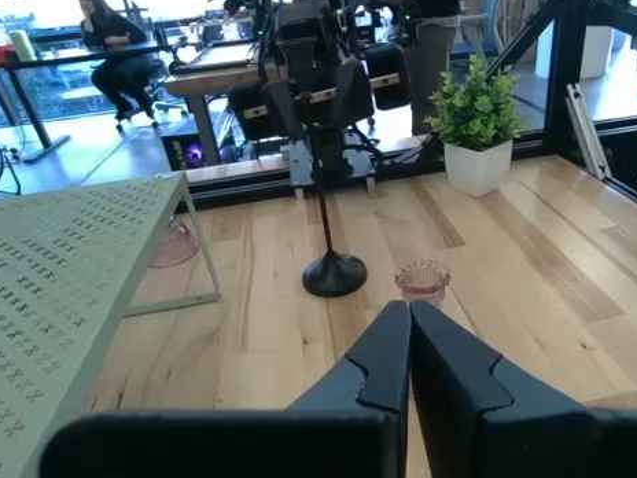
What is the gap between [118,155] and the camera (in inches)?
147.48

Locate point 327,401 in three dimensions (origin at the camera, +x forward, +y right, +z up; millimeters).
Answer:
(60, 1, -22)

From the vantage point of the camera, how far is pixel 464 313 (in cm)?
40.5

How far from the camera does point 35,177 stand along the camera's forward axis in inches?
138.27

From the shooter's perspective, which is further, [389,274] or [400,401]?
[389,274]

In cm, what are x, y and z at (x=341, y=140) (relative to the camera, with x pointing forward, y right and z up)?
(67.4, 3.6, 14.8)

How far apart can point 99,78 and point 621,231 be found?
13.910ft

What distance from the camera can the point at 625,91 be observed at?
312.4 centimetres

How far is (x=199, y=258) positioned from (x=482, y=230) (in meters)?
0.352

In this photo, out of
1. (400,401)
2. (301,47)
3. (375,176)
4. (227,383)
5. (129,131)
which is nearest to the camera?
(400,401)

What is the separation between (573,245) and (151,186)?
17.33 inches

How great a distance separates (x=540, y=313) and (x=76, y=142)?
469.6 cm

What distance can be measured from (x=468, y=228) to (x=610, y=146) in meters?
0.370

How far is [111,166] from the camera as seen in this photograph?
351.0cm

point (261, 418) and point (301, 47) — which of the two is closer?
point (261, 418)

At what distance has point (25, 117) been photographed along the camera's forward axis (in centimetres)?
410.3

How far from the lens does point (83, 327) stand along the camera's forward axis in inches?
9.54

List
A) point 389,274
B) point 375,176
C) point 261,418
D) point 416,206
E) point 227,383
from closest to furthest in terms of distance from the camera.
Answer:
point 261,418
point 227,383
point 389,274
point 416,206
point 375,176

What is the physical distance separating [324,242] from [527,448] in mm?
520

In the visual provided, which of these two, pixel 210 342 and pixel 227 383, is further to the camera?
pixel 210 342

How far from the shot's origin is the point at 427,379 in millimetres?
81

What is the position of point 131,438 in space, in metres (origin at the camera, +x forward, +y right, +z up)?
(0.037, -0.015, -0.016)

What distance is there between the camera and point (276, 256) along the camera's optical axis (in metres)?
0.551
